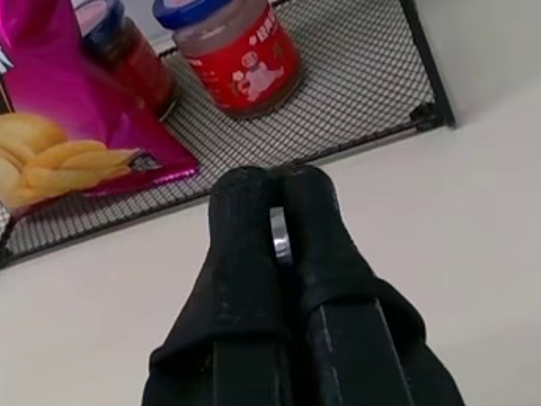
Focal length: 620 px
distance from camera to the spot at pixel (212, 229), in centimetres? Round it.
Roughly 9 centimeters from the viewpoint.
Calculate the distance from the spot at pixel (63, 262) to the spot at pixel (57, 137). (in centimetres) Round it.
approx 9 centimeters
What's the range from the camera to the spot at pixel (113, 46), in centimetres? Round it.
39 centimeters, roughly.
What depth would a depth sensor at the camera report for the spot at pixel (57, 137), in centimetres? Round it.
It's 32 centimeters away.
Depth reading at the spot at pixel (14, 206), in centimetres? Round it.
Approximately 37 centimeters.
